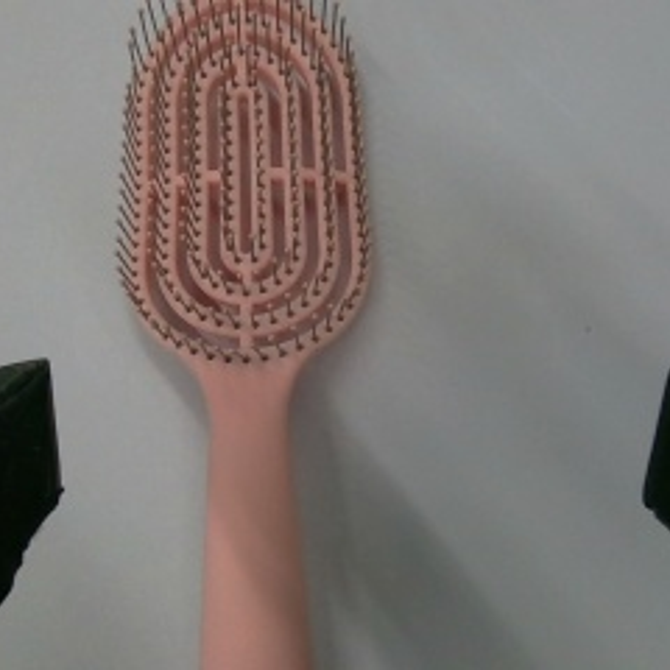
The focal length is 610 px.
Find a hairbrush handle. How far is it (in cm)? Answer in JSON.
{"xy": [255, 632], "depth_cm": 13.9}
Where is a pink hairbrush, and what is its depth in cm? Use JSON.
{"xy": [244, 249], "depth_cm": 17.3}
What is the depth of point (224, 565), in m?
0.144
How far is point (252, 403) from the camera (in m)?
0.155
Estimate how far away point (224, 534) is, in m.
0.146
